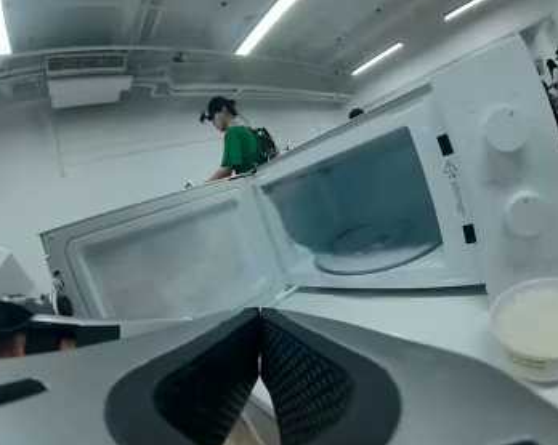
> Are the camera and point <90, 124> separated by more than 5.3 metres?
1: Yes
2: No
2
> Depth estimate for point <74, 68>, please.
1: 1.85 metres
2: 0.93 metres
1
> How far away from the viewer does point <148, 116> sit?
1: 14.13 metres
2: 6.49 metres
3: 30.75 metres
4: 2.98 metres
4
